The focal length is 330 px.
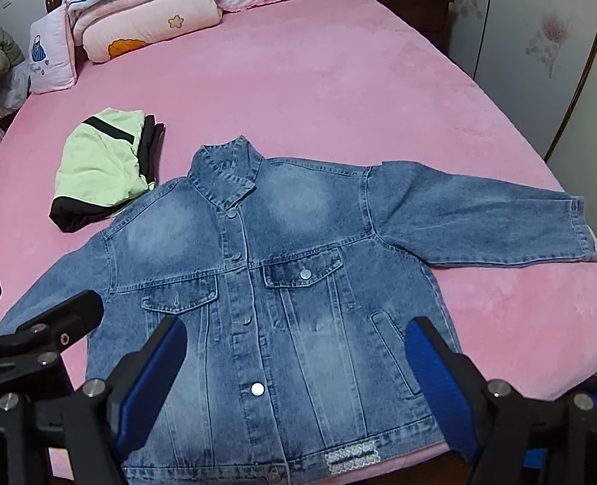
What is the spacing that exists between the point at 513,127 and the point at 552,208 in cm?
27.7

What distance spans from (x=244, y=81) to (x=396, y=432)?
0.906m

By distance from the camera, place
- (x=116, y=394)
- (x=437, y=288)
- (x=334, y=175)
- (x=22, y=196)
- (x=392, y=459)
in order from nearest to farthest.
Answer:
(x=116, y=394)
(x=392, y=459)
(x=437, y=288)
(x=334, y=175)
(x=22, y=196)

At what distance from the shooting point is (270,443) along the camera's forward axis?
1.190 ft

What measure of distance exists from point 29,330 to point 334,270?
439 mm

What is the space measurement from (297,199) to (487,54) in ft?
5.280

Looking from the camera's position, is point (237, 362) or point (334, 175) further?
point (334, 175)

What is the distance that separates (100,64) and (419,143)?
1378mm

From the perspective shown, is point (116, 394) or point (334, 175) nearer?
point (116, 394)

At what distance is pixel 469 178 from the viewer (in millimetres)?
560

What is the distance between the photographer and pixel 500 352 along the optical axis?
394 mm

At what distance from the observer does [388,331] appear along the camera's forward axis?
424 millimetres

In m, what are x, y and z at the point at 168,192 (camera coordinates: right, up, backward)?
(-0.261, 0.100, -0.623)

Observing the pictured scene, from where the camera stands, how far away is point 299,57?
90.4 cm

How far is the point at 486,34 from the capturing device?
1.307m

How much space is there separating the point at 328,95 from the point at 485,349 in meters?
0.668

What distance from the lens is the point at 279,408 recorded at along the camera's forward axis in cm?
39.0

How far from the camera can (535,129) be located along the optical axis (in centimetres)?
120.5

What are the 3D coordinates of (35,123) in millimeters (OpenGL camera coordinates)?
(-1061, 467, -951)

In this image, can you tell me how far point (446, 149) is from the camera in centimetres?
62.7

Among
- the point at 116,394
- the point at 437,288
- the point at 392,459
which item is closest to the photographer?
the point at 116,394

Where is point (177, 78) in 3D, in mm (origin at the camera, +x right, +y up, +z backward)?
(-392, 529, -924)

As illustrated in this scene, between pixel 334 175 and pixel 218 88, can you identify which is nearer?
pixel 334 175
